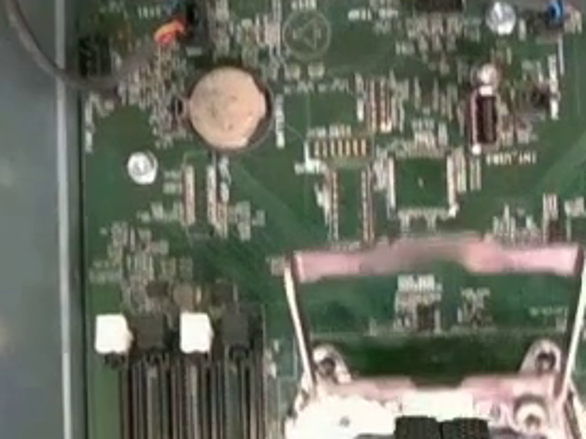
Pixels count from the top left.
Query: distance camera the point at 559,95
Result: 210 millimetres
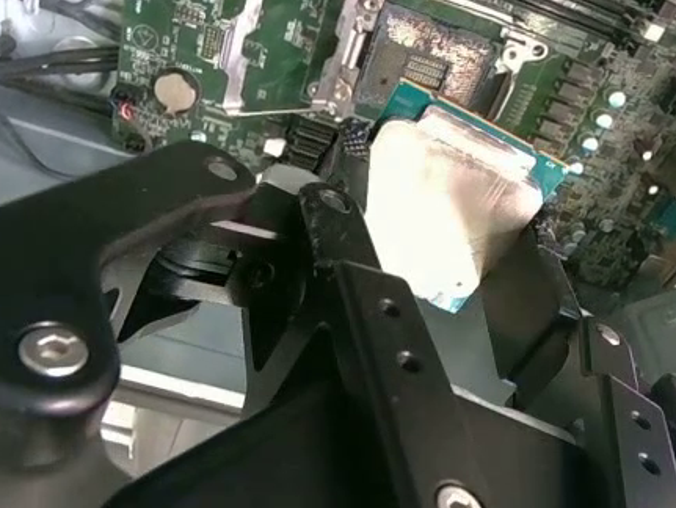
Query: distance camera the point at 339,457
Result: 70 millimetres
